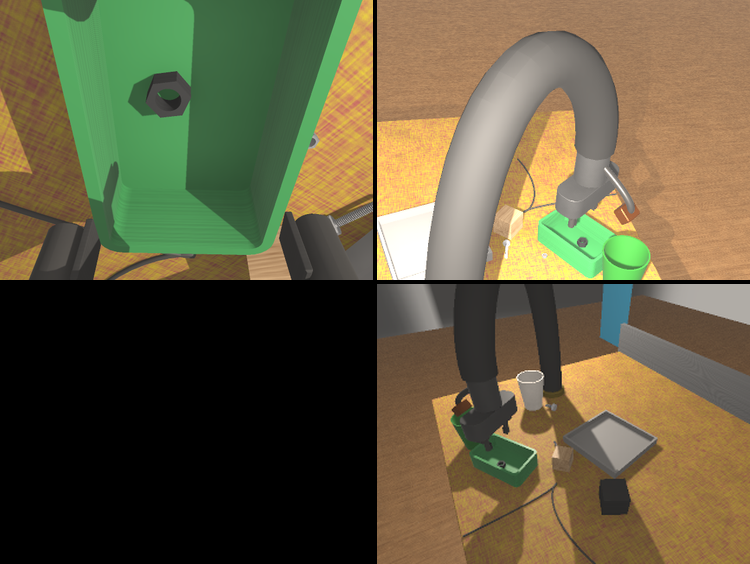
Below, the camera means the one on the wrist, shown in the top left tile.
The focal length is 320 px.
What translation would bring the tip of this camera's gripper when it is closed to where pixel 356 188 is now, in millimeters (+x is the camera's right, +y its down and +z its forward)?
(112, 5, 115)

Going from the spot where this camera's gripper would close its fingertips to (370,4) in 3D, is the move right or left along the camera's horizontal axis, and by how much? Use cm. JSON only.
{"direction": "right", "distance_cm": 7.9}

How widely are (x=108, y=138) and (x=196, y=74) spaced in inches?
2.15

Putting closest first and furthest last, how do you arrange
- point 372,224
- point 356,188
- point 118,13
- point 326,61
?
1. point 326,61
2. point 118,13
3. point 356,188
4. point 372,224

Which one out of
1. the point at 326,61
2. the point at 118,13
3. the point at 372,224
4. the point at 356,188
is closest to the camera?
the point at 326,61

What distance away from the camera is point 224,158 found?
193mm

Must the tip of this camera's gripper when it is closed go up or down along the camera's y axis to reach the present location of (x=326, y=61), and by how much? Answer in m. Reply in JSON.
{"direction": "up", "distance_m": 0.053}

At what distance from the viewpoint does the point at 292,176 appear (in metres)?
0.142

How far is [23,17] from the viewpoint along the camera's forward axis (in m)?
0.143

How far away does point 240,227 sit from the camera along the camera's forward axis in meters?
0.189

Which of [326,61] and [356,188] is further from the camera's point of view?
[356,188]

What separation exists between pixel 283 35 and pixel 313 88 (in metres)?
0.043

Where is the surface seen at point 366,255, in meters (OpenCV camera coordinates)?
(0.135, 0.086, 0.242)

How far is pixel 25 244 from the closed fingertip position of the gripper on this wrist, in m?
0.211

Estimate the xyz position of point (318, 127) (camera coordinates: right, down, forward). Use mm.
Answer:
(75, -7, 182)

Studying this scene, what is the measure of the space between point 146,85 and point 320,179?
0.128 meters

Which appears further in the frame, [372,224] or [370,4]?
[372,224]

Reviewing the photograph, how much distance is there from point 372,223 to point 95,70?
0.224 m

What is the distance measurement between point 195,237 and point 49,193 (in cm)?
10.5

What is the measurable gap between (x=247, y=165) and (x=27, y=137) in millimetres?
130

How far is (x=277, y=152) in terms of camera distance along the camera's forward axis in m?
0.152

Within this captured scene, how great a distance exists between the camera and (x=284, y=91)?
144mm

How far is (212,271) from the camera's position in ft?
0.926

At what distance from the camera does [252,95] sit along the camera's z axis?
16.5 cm

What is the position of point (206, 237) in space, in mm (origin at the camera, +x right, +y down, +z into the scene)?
(11, 55, 183)

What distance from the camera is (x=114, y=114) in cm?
17.2
